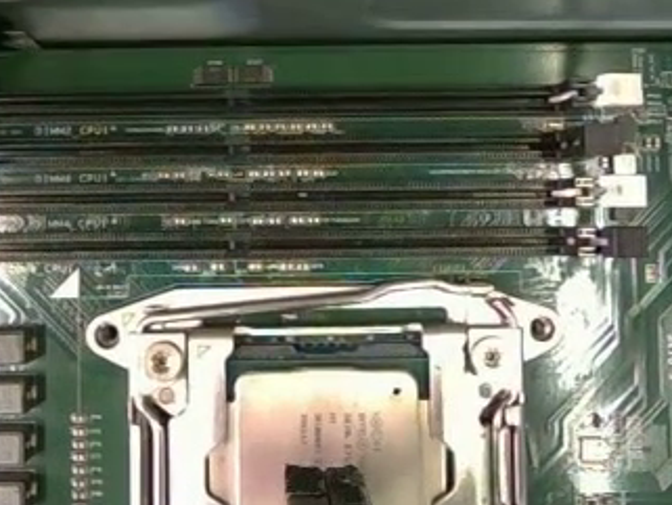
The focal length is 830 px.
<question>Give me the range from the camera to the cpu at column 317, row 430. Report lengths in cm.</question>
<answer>17.6 cm.</answer>
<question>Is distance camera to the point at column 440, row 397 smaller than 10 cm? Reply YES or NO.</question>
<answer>NO.</answer>
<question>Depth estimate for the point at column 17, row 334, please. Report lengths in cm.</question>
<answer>17.2 cm.</answer>
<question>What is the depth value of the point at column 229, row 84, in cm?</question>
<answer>17.9 cm.</answer>
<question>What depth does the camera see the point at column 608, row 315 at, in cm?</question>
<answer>18.7 cm.</answer>
